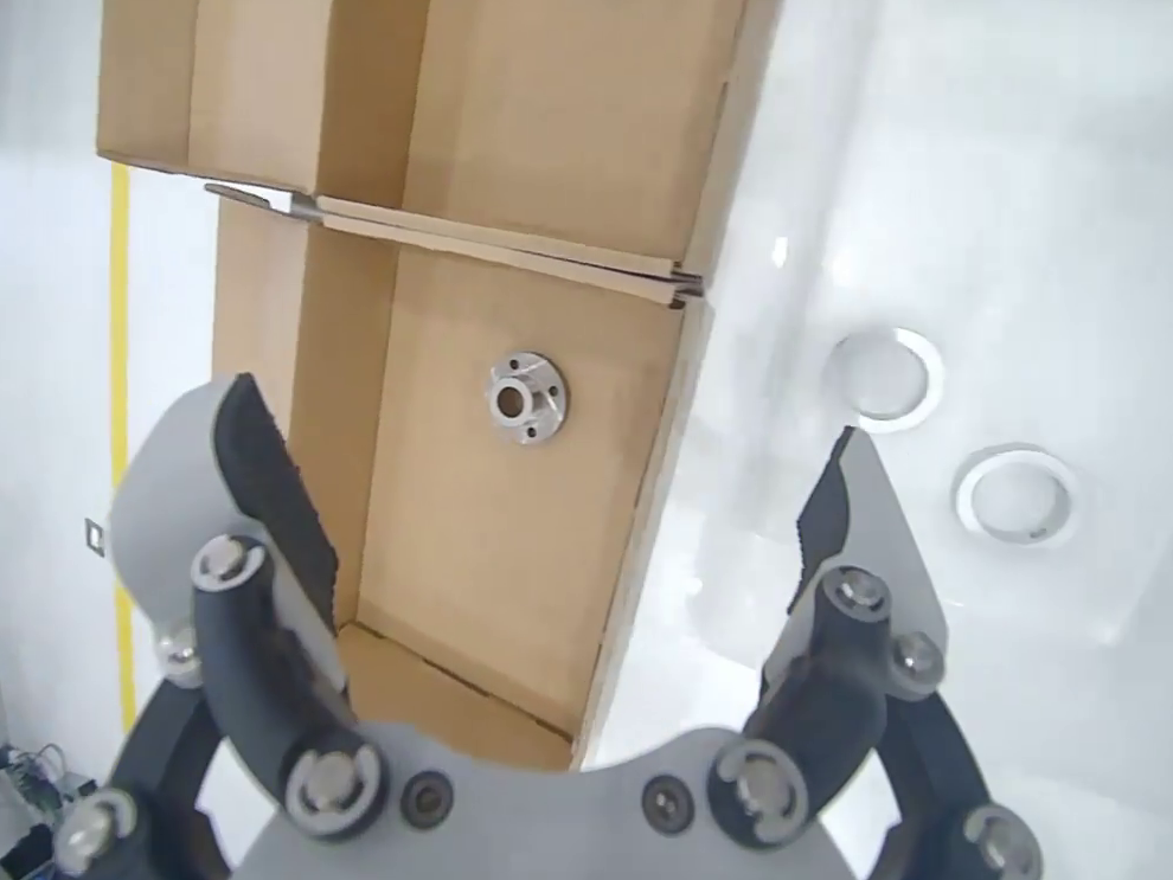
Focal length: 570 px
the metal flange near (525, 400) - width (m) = 0.047
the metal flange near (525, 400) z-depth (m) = 0.329
